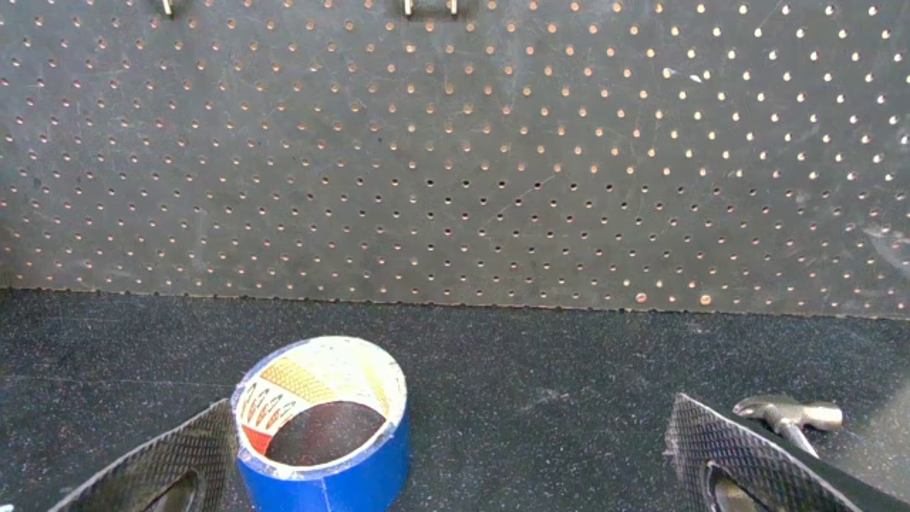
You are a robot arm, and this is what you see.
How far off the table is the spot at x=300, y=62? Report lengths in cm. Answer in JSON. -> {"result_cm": 18.3}
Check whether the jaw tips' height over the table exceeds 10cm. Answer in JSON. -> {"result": true}
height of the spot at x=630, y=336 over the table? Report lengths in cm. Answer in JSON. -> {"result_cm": 0.0}
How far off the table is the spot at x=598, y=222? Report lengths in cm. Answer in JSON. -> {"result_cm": 7.7}
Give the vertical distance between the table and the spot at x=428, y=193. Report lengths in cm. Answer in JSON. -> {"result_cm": 9.5}
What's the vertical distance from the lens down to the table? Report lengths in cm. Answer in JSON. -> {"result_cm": 23.0}
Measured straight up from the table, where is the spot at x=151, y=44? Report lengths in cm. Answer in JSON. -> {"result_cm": 19.3}
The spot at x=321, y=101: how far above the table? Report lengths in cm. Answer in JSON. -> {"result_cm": 15.8}
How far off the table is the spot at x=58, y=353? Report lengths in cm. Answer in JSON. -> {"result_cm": 0.0}
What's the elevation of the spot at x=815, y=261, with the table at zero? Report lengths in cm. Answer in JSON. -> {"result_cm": 5.0}
